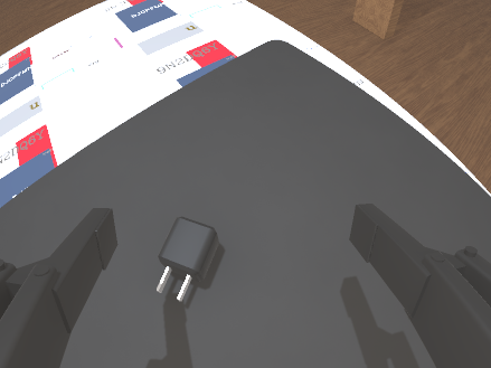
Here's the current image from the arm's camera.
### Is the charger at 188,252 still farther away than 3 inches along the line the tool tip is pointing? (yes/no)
no

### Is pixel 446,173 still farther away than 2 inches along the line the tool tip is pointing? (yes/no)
yes

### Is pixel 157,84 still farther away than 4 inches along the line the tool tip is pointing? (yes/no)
yes

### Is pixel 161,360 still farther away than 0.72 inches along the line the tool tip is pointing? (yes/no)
no

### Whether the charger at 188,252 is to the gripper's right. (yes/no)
no

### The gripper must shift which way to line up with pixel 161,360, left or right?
left

